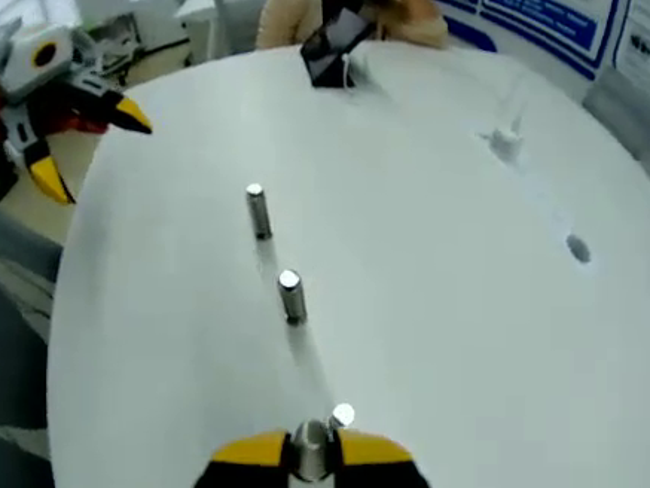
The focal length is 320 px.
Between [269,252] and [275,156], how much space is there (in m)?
0.140

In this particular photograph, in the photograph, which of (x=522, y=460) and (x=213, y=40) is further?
(x=213, y=40)

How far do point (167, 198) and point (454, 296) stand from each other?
31.4cm

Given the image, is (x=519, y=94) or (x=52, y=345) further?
(x=519, y=94)

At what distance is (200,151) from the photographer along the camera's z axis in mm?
376

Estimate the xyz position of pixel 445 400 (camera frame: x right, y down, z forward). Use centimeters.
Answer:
(9.1, 11.2, 19.7)

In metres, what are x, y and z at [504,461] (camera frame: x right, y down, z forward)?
(0.140, 0.157, 0.163)

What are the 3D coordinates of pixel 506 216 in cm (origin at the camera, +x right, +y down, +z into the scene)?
(20.5, -3.7, 31.1)

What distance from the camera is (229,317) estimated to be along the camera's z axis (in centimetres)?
23.5

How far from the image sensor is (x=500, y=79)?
1.984 ft

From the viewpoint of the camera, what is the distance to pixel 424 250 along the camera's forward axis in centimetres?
27.8

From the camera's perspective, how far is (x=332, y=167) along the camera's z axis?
0.348 metres

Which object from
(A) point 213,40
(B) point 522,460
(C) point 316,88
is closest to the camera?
(B) point 522,460

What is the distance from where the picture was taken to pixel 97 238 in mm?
289

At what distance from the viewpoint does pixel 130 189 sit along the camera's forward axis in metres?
0.337

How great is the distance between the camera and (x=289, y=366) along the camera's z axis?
0.213 meters

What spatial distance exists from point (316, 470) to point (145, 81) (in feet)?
11.440

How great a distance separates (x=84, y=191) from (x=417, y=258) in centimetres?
43.9

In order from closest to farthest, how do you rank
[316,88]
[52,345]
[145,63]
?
[52,345], [316,88], [145,63]

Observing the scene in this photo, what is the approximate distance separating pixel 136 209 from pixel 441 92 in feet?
1.706

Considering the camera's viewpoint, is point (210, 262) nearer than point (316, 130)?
Yes

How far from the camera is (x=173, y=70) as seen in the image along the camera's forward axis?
8.413ft

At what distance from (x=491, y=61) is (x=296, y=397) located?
0.961 metres
